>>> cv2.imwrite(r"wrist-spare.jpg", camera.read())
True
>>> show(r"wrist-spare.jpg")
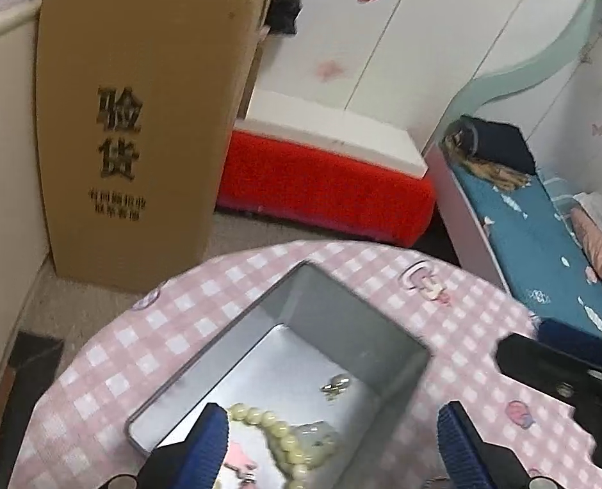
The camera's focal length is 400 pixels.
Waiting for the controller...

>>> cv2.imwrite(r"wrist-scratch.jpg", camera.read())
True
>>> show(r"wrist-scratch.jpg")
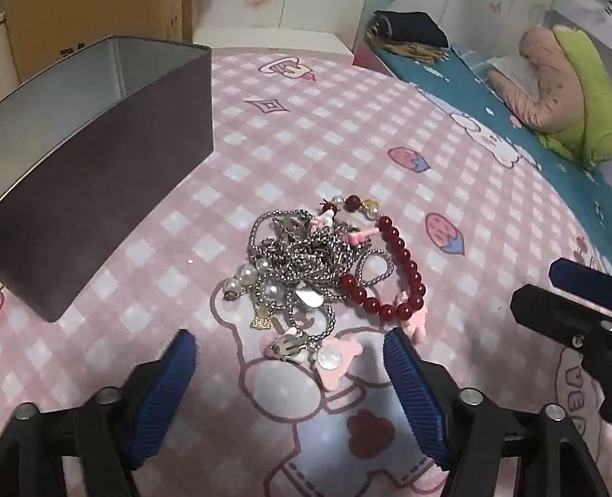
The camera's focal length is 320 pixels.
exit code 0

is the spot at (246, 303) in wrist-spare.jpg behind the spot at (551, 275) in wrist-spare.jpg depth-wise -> No
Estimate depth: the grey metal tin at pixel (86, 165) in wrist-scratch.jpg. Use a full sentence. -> From where the picture was taken, the grey metal tin at pixel (86, 165) in wrist-scratch.jpg is about 97 millimeters away.
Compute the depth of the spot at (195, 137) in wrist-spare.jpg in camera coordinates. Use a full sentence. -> The z-distance from the camera to the spot at (195, 137) in wrist-spare.jpg is 794 millimeters.
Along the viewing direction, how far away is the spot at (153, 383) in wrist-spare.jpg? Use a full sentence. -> The distance from the camera to the spot at (153, 383) in wrist-spare.jpg comes out to 218 millimeters.
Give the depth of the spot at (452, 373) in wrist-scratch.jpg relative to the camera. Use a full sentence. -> From the look of it, the spot at (452, 373) in wrist-scratch.jpg is 132 millimeters from the camera.
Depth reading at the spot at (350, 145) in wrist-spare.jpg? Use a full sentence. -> The depth of the spot at (350, 145) in wrist-spare.jpg is 1276 millimeters.
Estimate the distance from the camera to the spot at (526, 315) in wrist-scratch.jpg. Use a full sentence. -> The depth of the spot at (526, 315) in wrist-scratch.jpg is 111 millimeters.
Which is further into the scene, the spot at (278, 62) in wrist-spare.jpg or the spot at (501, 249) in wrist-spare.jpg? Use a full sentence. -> Between the spot at (278, 62) in wrist-spare.jpg and the spot at (501, 249) in wrist-spare.jpg, the more distant from the lens is the spot at (278, 62) in wrist-spare.jpg.
